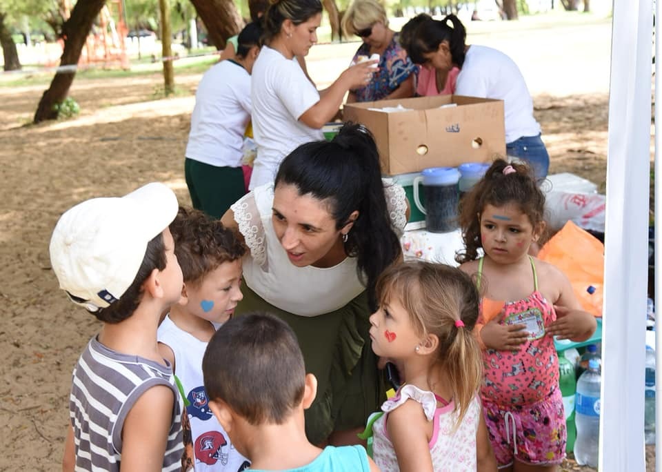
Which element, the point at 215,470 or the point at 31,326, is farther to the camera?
the point at 31,326

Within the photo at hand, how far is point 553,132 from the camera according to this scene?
9.05 meters

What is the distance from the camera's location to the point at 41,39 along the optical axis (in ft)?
162

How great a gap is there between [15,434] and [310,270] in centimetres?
202

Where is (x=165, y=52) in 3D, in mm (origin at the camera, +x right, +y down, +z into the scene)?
(-2869, -3193, 13086)

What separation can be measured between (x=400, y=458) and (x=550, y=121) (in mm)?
8555

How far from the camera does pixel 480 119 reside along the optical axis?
336 cm

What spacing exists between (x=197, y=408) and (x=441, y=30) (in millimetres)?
2497

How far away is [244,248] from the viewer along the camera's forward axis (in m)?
2.34

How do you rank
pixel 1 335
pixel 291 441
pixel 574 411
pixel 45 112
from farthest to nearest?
pixel 45 112 → pixel 1 335 → pixel 574 411 → pixel 291 441

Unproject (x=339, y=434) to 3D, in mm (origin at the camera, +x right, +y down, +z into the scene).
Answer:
(30, 684, 2598)

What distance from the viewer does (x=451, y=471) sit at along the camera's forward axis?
6.23 ft

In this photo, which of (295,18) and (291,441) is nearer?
(291,441)

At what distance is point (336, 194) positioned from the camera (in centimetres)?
222

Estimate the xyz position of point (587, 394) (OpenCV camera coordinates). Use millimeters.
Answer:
(1060, 655, 3117)

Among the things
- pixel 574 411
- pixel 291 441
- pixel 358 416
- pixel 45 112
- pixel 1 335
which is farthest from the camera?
pixel 45 112

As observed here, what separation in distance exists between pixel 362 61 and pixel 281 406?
2.52 meters

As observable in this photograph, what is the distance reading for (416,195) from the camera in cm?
333

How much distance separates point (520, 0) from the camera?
38062 millimetres

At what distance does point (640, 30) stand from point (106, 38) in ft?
83.2

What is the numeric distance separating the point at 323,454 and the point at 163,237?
0.62m

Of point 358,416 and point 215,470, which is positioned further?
point 358,416

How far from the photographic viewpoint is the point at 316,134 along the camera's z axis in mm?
3646
